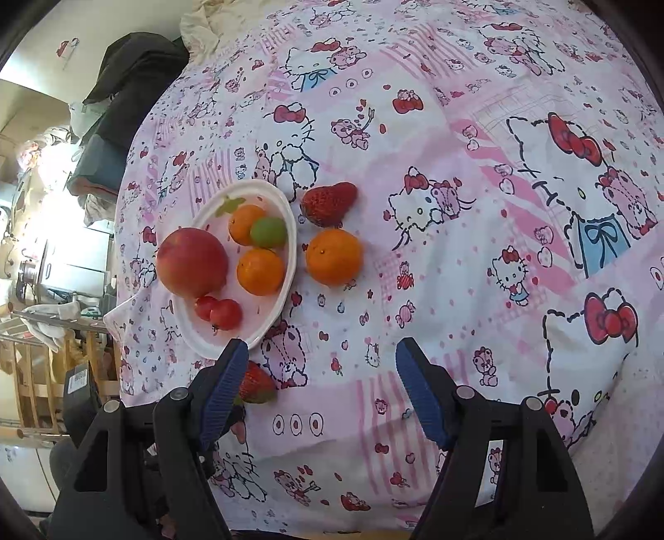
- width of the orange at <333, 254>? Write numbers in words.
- Four centimetres.
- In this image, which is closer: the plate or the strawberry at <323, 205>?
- The strawberry.
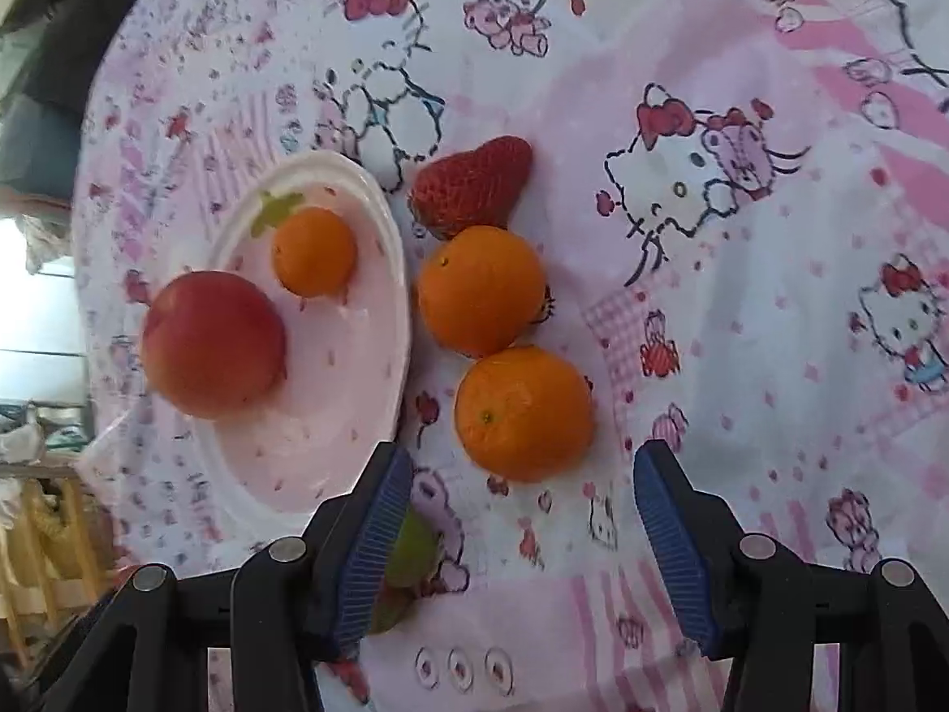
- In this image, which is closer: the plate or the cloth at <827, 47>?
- The cloth.
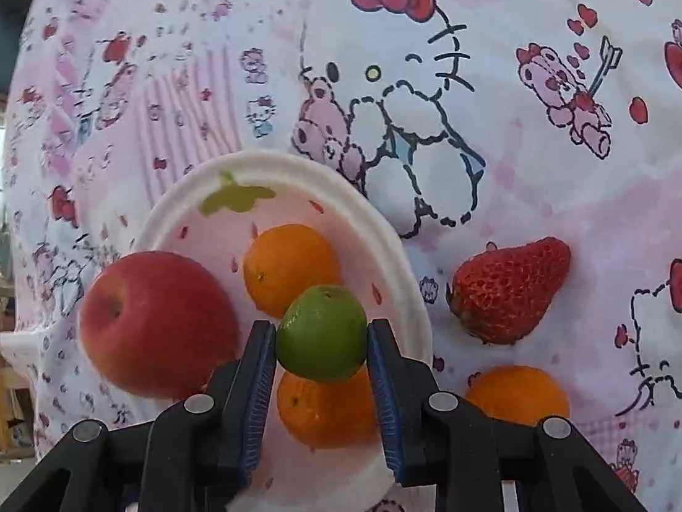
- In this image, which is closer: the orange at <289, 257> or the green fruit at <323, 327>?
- The green fruit.
